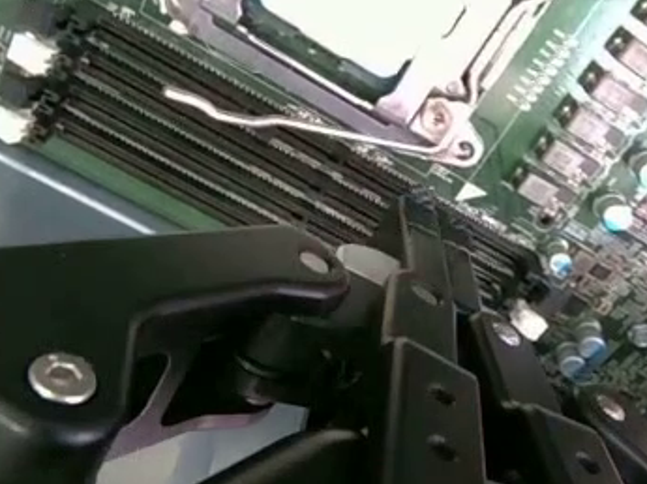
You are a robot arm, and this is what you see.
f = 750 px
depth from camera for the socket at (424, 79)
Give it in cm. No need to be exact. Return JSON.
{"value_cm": 19}

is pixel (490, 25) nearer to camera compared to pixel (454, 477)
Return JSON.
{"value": false}

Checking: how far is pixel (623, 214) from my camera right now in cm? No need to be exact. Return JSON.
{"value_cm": 20}

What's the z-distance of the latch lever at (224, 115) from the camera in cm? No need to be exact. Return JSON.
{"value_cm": 20}

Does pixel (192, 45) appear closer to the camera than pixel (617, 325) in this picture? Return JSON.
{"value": true}

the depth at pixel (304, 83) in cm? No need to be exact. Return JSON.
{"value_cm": 20}

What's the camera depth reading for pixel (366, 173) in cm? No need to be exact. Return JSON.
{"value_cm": 20}

